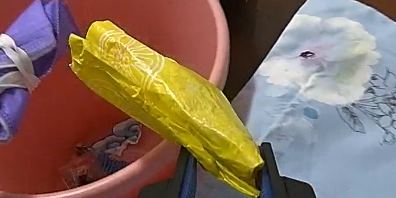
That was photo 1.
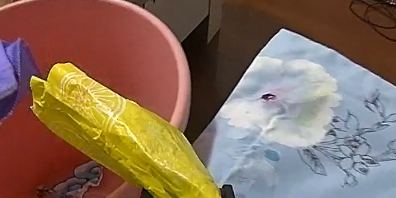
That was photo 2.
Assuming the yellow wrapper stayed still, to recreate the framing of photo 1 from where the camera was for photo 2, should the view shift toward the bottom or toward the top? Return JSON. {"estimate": "toward the bottom"}
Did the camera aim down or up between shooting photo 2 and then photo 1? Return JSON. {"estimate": "down"}
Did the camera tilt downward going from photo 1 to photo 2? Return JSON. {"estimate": "no"}
